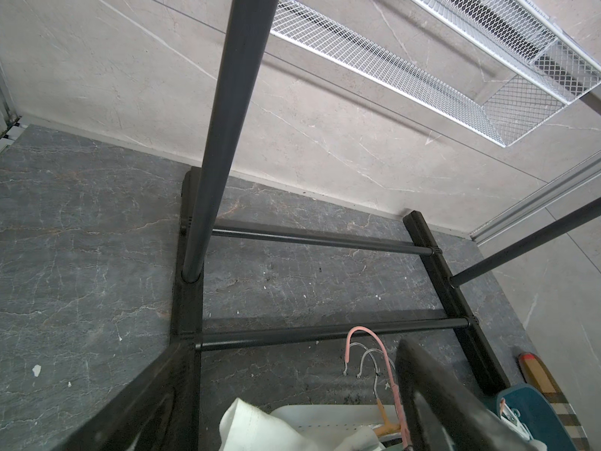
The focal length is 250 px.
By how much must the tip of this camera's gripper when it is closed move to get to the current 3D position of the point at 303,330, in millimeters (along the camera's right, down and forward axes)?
(6, 92, 268)

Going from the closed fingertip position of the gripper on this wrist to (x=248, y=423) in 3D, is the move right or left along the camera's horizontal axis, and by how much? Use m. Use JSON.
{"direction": "left", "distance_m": 0.039}

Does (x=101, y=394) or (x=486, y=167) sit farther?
(x=486, y=167)

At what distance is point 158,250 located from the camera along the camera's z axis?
36.9 cm

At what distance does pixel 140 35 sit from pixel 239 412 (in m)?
0.451

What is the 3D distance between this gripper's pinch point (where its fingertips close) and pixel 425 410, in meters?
0.045

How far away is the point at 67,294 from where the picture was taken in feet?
0.970

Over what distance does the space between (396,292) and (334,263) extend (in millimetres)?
150

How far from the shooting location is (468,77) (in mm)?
449

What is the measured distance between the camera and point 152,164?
0.444m

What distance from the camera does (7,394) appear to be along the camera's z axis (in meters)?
0.238

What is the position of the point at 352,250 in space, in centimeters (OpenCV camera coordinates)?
(11.2, 4.9, 55.4)

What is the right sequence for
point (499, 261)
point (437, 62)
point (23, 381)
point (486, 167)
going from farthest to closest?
1. point (486, 167)
2. point (499, 261)
3. point (437, 62)
4. point (23, 381)

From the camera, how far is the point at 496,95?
449mm

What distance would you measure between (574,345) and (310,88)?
860 mm

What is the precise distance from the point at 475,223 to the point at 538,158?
0.792 ft

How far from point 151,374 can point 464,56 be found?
56.1cm

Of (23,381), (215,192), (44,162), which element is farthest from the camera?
(44,162)

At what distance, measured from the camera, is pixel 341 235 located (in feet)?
1.832

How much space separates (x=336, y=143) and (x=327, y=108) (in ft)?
0.254

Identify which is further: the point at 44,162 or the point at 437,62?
the point at 437,62

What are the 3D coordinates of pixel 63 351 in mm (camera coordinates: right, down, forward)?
(-257, 128, 270)

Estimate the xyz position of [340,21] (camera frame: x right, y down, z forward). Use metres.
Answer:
(0.058, -0.277, 0.357)

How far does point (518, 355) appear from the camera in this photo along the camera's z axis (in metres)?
0.595

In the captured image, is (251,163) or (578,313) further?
(578,313)

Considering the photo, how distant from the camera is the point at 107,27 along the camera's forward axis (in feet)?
1.080

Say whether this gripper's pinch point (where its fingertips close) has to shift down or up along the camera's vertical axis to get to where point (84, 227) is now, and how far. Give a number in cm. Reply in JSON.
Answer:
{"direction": "up", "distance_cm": 4.5}
